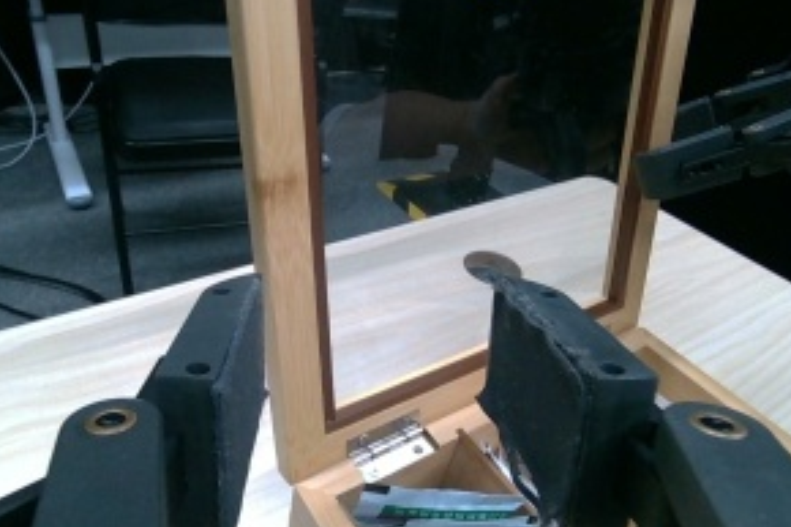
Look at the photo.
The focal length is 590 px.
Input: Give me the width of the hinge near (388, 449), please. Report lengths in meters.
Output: 0.019 m.
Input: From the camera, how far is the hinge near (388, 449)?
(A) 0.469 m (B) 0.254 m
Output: (B) 0.254 m
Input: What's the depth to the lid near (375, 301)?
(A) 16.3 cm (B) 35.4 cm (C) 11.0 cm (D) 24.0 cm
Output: (D) 24.0 cm
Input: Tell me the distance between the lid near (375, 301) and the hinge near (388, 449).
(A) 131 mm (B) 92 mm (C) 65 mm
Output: (C) 65 mm
